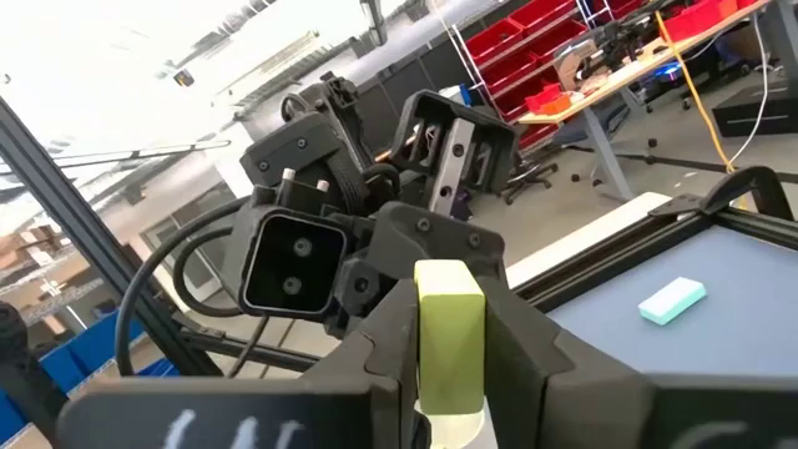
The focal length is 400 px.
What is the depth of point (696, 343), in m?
0.376
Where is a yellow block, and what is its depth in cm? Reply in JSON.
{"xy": [450, 292], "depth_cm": 8.9}
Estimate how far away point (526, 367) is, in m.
0.066
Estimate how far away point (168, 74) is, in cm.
390.5
